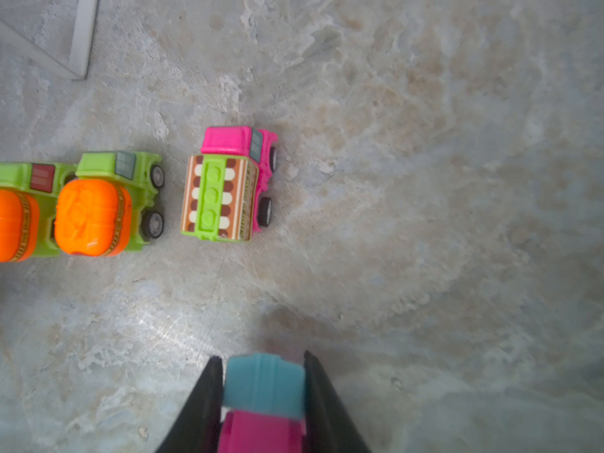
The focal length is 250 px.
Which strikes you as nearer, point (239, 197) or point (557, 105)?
point (239, 197)

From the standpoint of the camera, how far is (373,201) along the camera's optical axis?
0.400 feet

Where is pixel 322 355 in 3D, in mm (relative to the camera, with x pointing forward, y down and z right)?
(117, 55, 8)

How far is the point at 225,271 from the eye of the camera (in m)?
0.12

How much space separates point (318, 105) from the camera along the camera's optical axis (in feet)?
0.41

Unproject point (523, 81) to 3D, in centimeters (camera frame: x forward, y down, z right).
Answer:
(12.5, -5.8, 9.3)

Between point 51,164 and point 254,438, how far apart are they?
0.466 feet

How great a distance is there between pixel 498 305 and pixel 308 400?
0.09 meters

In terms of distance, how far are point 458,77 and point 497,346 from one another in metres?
0.11

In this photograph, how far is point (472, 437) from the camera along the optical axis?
115 millimetres

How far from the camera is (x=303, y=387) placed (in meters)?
0.08

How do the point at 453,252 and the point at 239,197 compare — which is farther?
the point at 453,252

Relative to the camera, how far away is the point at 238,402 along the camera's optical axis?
7.5 cm

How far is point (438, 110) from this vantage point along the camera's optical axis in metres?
0.12

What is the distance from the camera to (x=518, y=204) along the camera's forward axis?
4.79 inches

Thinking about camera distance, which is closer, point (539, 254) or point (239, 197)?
point (239, 197)

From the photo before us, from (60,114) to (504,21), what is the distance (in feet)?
0.75

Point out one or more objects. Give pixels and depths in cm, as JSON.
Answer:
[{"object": "pink-and-teal car", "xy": [263, 392], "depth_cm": 7.8}]
